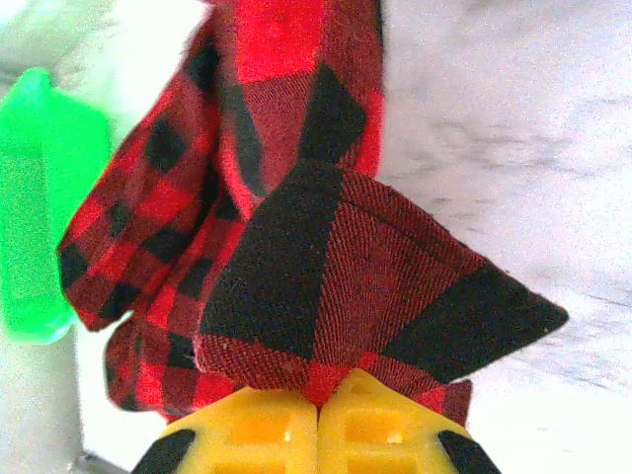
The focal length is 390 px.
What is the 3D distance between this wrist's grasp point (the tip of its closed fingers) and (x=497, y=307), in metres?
0.050

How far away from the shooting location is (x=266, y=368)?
70 millimetres

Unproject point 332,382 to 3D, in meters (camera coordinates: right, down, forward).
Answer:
(0.003, 0.028, 0.076)

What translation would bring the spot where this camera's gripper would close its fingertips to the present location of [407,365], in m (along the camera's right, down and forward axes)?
(0.023, -0.003, 0.008)

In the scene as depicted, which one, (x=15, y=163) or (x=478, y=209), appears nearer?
(x=478, y=209)

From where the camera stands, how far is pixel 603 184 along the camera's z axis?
22.5 centimetres

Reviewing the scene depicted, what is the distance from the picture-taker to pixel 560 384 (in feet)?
0.788

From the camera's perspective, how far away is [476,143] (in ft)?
0.878

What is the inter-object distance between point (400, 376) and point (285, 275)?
0.158 ft

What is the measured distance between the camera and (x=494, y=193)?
10.29 inches

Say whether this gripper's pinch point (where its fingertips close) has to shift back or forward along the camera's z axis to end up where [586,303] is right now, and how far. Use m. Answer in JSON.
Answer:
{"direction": "forward", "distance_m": 0.138}

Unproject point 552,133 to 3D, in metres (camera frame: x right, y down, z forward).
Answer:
(0.147, -0.066, 0.240)

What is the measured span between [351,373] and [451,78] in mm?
257

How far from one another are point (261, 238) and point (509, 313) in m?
0.068

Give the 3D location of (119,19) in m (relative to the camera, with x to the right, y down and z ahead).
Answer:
(-0.287, -0.324, 0.563)

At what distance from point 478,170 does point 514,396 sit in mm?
154

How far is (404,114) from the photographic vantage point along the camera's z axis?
0.983 ft

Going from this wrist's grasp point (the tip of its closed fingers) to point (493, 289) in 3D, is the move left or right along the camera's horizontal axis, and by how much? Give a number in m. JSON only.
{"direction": "right", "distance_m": 0.044}

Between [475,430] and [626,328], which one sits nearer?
[626,328]

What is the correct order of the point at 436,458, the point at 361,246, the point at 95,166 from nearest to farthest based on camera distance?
the point at 436,458, the point at 361,246, the point at 95,166

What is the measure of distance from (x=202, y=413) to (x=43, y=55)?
85.7cm

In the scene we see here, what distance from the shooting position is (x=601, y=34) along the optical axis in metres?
0.224

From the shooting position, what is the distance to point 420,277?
0.306 feet

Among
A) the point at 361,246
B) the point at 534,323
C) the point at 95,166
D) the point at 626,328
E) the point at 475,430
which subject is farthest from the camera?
the point at 95,166

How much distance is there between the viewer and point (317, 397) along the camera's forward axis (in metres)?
0.074

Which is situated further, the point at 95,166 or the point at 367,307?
the point at 95,166

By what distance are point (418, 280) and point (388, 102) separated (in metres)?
0.247
